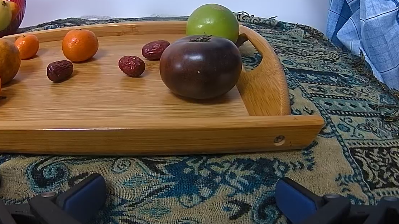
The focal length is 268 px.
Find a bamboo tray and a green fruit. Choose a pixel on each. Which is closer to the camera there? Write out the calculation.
Bamboo tray: at (107, 106), depth ≈ 20.6 cm
Green fruit: at (213, 23), depth ≈ 26.1 cm
Depths: 20.6 < 26.1
Closer: bamboo tray
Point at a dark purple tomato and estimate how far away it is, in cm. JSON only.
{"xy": [200, 67], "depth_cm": 18.9}
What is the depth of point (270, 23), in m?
0.49
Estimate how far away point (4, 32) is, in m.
0.41
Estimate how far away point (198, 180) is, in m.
0.16
